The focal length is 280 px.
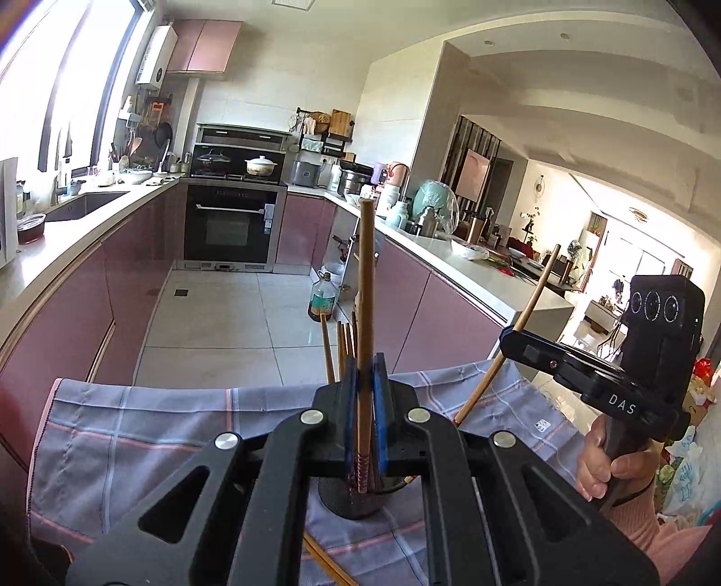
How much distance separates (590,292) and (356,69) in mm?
5654

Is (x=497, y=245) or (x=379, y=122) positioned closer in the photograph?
(x=379, y=122)

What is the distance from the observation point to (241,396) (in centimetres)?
35.2

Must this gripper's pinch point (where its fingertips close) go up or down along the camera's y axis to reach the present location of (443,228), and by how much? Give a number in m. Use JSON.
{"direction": "up", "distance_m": 0.436}

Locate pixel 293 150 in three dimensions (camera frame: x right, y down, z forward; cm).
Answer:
(-68.2, -137.5, 240.2)

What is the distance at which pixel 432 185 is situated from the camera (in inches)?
65.92

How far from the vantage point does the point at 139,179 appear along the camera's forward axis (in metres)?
1.209

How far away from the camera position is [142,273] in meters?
1.139

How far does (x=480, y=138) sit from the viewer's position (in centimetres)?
331.7

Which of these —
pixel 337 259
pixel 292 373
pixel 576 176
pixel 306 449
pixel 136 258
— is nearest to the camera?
pixel 306 449

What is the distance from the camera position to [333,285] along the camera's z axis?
193.8 cm

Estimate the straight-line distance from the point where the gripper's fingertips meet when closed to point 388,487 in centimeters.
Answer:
16.4

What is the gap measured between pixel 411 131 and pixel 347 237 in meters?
0.907

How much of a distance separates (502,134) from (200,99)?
4.028 m

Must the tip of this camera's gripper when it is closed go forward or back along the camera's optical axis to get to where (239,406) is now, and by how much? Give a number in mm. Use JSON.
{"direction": "forward", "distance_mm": 204}

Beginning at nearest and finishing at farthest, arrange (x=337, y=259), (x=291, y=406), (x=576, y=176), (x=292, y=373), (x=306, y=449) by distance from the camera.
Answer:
1. (x=306, y=449)
2. (x=291, y=406)
3. (x=292, y=373)
4. (x=337, y=259)
5. (x=576, y=176)

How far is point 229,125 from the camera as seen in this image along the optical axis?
6.530 ft

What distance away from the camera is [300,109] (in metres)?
2.261

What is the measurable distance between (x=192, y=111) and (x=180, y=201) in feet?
3.148

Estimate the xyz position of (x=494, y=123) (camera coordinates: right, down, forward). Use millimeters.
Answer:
(1850, -2364, 3075)

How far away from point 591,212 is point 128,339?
7.477 m

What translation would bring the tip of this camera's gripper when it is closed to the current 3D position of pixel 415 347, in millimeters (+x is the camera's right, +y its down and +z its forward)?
(234, 213, 1070)

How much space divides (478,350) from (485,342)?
4.0cm

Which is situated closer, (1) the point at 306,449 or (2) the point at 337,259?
(1) the point at 306,449

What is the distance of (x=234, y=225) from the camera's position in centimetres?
207.3

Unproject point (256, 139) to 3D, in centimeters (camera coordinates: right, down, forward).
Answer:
(-99.7, -142.1, 218.4)

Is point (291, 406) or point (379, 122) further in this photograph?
point (379, 122)
